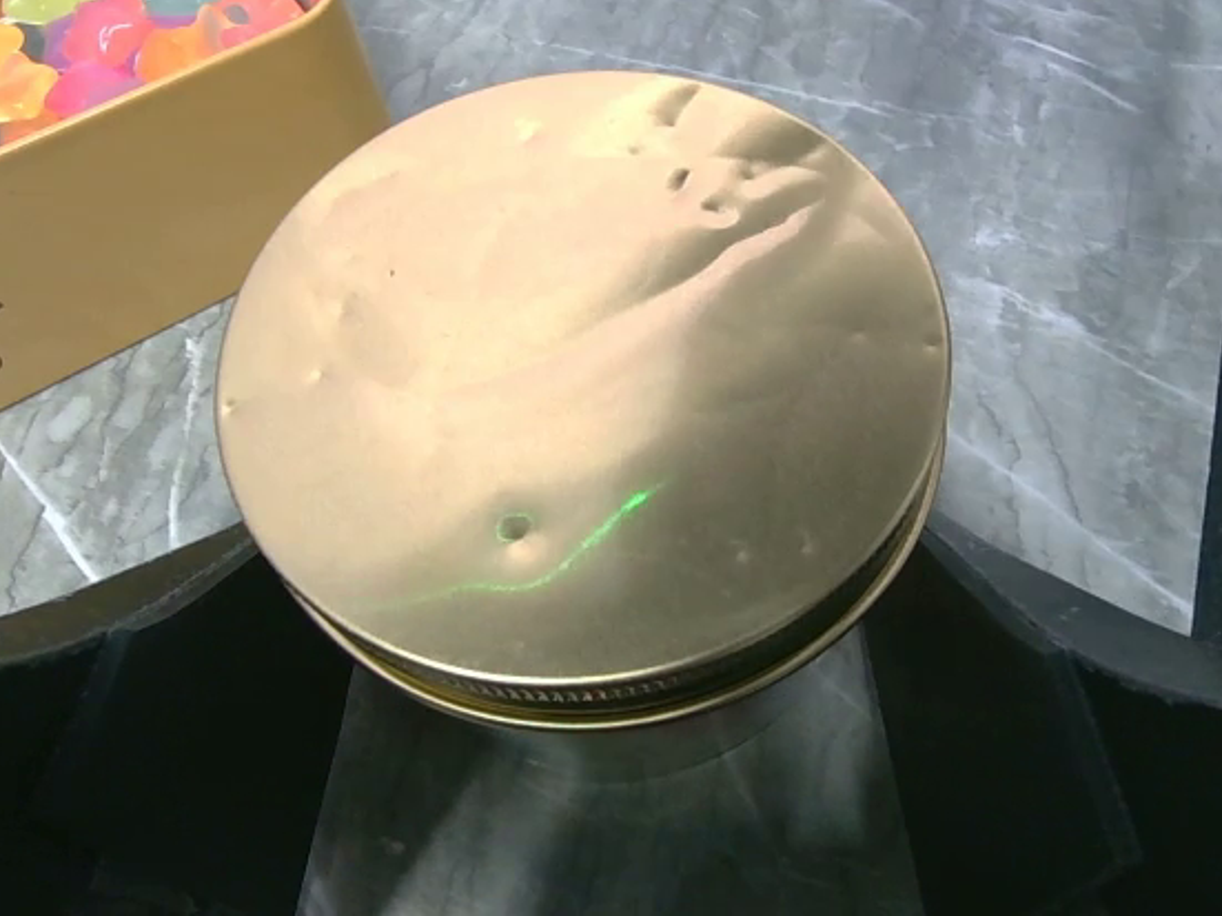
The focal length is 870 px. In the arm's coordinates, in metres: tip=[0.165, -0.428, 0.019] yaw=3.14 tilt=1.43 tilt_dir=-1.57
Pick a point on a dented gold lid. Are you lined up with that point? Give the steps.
Dented gold lid: at (579, 362)
Going straight down, the gripper lands at: (618, 492)
Offset right in the image ~ 0.000 m
Offset up in the image ~ -0.013 m (measured in the arm's xy plane; from this camera angle, the point appears above the landing spot)
Image right, in the arm's axes = (cos(yaw), sin(yaw)) = (cos(3.14), sin(3.14)) = (-1.000, 0.002)
Image up, in the arm's axes = (-sin(yaw), cos(yaw)) = (-0.002, -1.000)
Move = offset right * image right + offset up * image up = 0.000 * (-1.000, 0.002) + (-0.013) * (-0.002, -1.000) = (0.000, 0.013) m
Goal = tip + move = (0.165, -0.428) + (0.000, 0.013) = (0.165, -0.415) m
Length of the move = sqrt(0.000**2 + 0.013**2) = 0.013 m
Lined up (within 0.02 m)? 0.013 < 0.02, so yes
